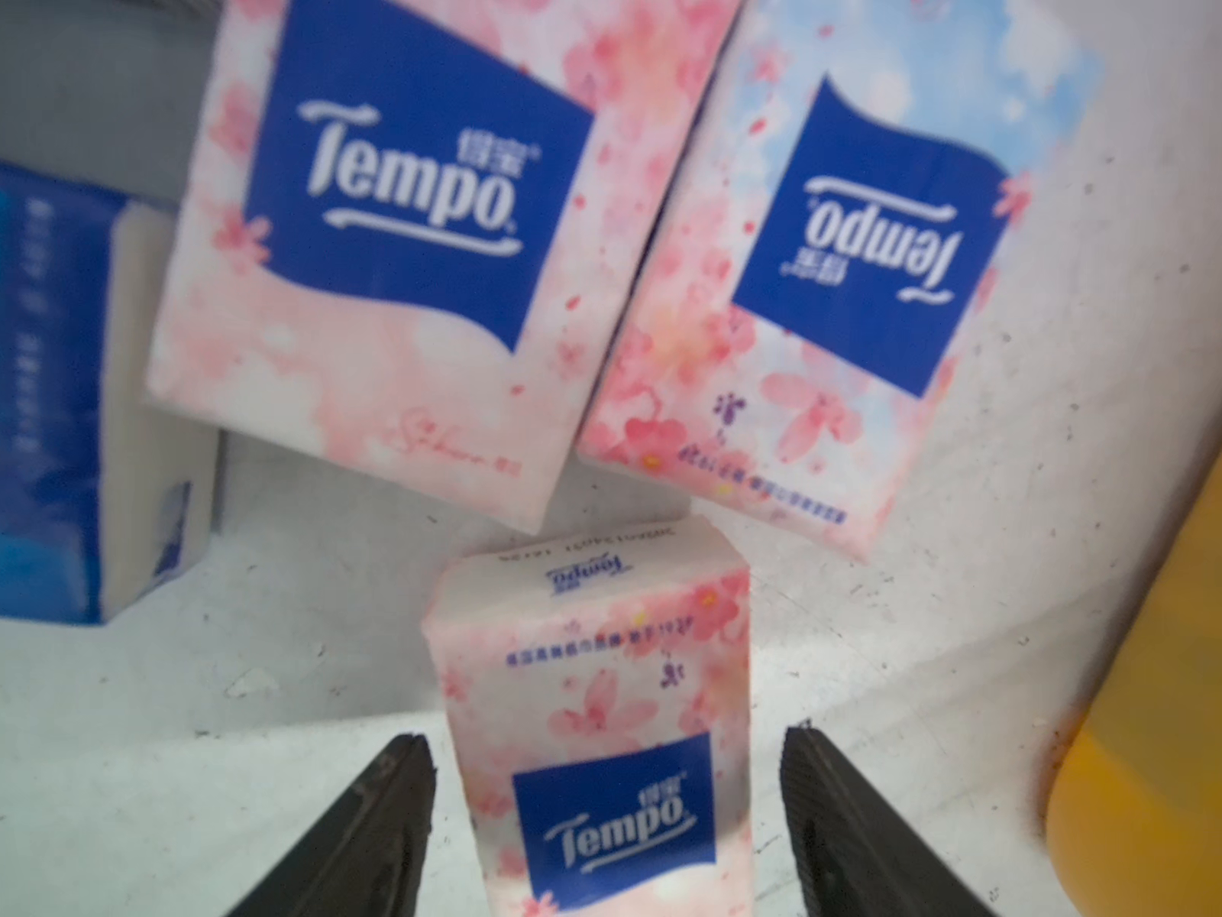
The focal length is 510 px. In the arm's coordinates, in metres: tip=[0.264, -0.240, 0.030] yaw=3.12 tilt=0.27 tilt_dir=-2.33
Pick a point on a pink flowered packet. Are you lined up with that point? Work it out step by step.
Pink flowered packet: pixel (590, 638)
Spot straight below the gripper: (573, 695)
Error right in the image ≈ -0.003 m
Error up in the image ≈ 0.035 m
Image right, in the arm's axes = (cos(yaw), sin(yaw)) = (cos(3.12), sin(3.12)) = (-1.000, 0.022)
Image up, in the arm's axes = (-sin(yaw), cos(yaw)) = (-0.022, -1.000)
Move = error right × image right + error up × image up = -0.003 × (-1.000, 0.022) + 0.035 × (-0.022, -1.000) = (0.002, -0.035) m
Target = tip + move = (0.264, -0.240) + (0.002, -0.035) = (0.266, -0.275) m
Length of the move = √(0.002² + (-0.035)²) = 0.035 m
Lined up (within 0.02 m)? 0.035 ≥ 0.02, so no
